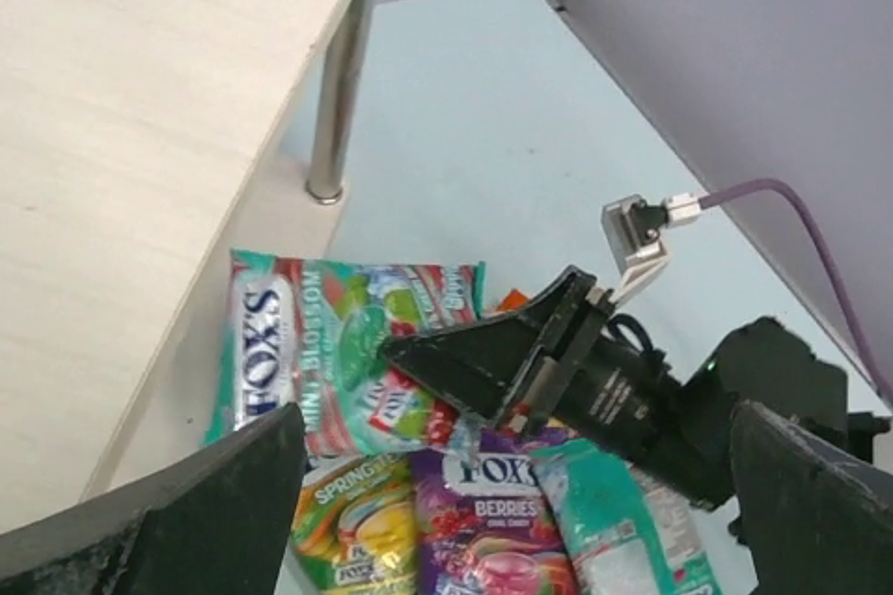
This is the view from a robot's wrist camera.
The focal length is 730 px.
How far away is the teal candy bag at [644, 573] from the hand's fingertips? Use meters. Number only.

0.446

